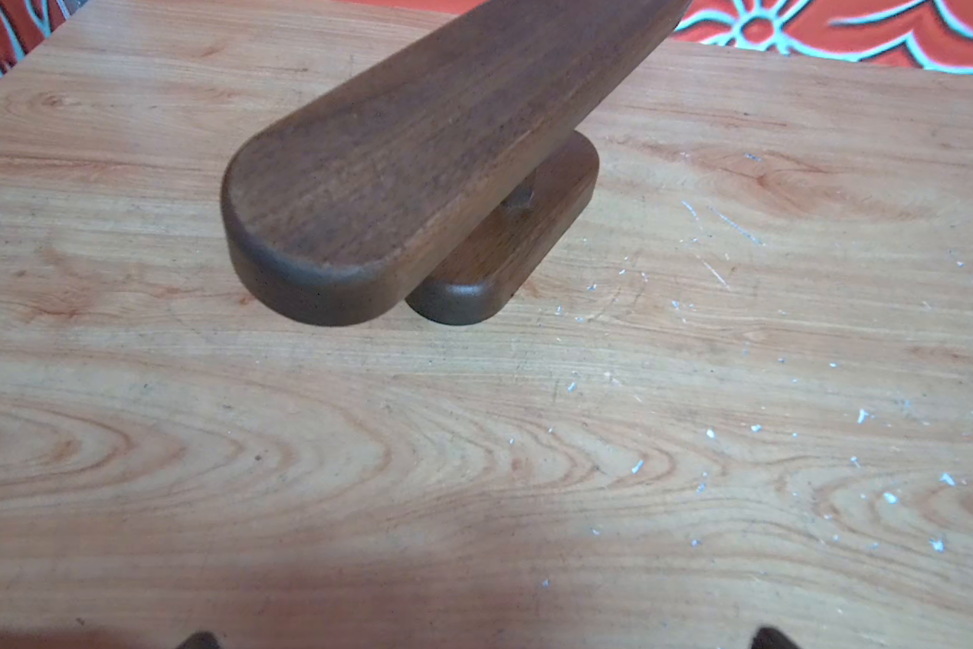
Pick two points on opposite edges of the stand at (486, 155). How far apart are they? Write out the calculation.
Actual span ≈ 9.4 cm
Opposite edges: (420, 40), (544, 255)
Apparent span = √((544 − 420)² + (255 − 40)²) = 248 px
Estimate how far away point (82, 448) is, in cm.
16.8
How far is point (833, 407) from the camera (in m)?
0.200
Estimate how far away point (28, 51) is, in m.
0.335
